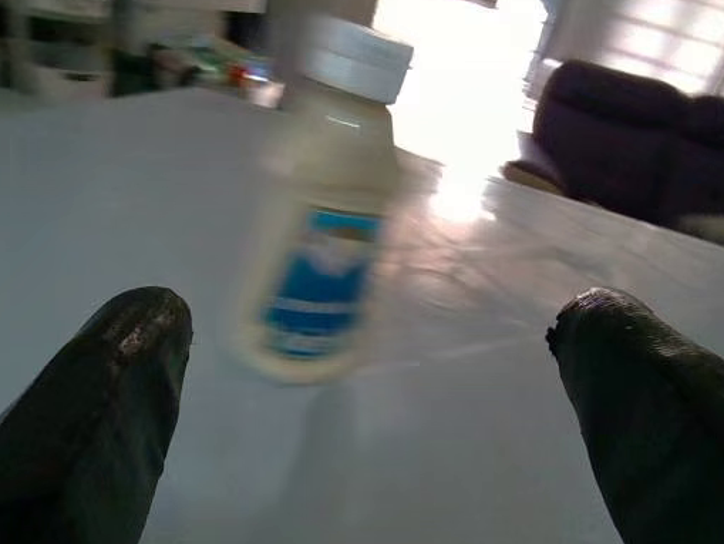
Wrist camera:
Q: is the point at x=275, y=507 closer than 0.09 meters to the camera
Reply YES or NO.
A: NO
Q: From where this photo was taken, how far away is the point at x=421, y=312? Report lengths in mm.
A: 334 millimeters
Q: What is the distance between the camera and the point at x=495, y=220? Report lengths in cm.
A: 54.3 centimeters
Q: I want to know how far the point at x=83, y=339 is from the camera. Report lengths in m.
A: 0.078 meters
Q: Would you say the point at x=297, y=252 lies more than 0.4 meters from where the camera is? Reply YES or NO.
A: NO
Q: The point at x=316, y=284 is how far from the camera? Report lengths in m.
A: 0.220 meters
